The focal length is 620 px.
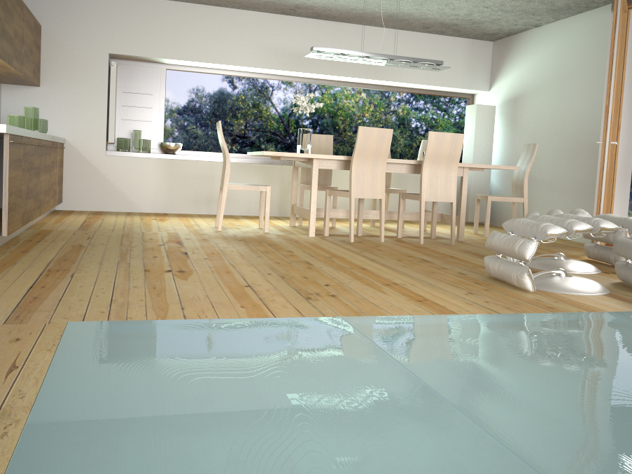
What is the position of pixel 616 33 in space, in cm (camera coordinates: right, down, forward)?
(266, -180, 538)

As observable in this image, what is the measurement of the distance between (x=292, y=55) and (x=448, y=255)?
146 inches

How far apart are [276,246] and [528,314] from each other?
7.76 ft

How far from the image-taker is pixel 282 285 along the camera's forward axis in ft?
11.0

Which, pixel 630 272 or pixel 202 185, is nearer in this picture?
pixel 630 272

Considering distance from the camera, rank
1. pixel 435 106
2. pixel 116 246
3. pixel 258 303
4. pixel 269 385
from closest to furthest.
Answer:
pixel 269 385, pixel 258 303, pixel 116 246, pixel 435 106

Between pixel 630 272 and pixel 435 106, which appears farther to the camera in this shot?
pixel 435 106

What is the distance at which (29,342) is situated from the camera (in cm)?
214

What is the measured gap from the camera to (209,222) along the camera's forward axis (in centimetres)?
646

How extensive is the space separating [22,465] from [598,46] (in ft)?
21.6

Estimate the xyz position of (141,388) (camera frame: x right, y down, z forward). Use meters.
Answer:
(-0.49, 0.43, 1.77)

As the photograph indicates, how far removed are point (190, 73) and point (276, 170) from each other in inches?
63.2

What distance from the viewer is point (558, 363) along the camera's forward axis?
2218 mm

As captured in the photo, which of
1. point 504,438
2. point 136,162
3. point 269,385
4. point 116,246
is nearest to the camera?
point 504,438

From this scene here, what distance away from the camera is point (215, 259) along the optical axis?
162 inches

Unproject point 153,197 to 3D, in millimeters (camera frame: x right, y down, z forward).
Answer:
(-1896, -459, 7259)

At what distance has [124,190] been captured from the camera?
23.5ft

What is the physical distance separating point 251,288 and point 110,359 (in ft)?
4.22

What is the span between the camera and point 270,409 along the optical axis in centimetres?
167

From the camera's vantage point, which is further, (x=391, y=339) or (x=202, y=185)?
(x=202, y=185)

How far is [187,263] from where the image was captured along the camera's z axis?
12.8 feet

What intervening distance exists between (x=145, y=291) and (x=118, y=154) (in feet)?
14.7

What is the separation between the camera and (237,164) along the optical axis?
24.5 ft
